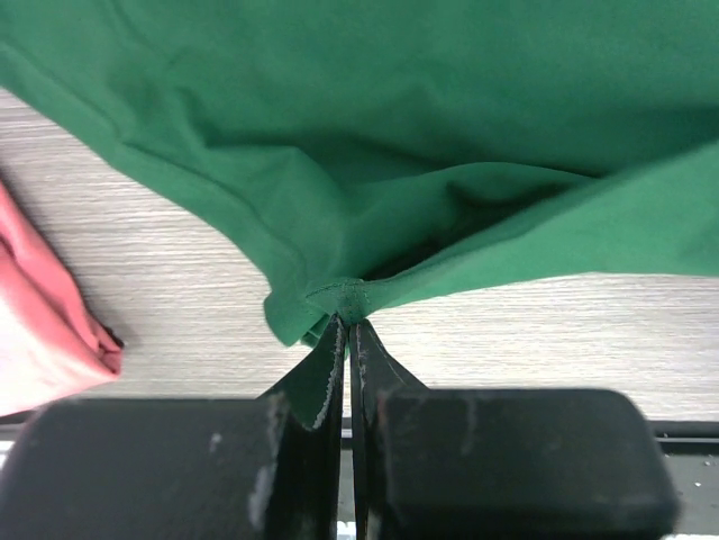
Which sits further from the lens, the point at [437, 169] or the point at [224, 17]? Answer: point at [437, 169]
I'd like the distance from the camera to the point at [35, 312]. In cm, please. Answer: 25.2
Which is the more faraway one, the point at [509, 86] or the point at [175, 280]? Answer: point at [175, 280]
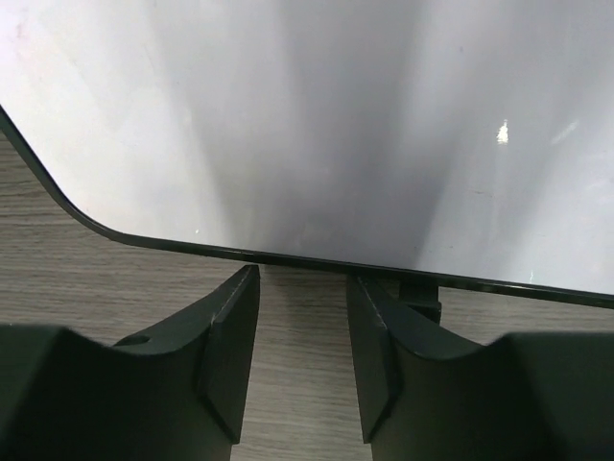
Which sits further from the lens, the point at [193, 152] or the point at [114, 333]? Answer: point at [114, 333]
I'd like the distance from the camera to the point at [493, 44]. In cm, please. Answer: 8.9
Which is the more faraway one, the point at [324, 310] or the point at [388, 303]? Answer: point at [324, 310]
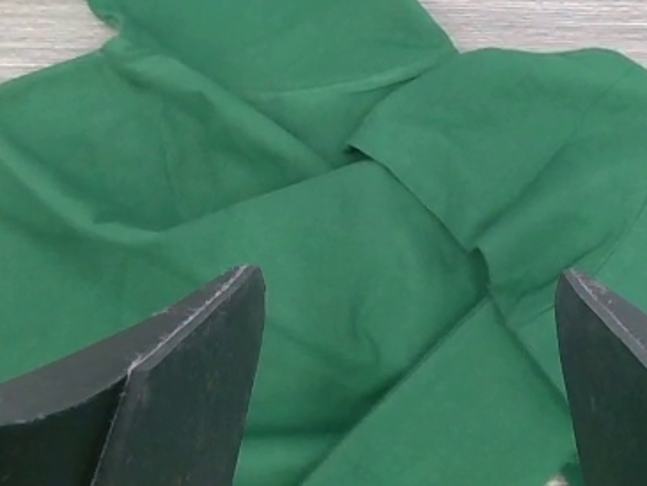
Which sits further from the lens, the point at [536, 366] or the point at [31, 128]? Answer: point at [31, 128]
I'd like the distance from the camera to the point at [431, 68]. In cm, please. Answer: 37.8
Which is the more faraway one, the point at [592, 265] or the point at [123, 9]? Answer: point at [123, 9]
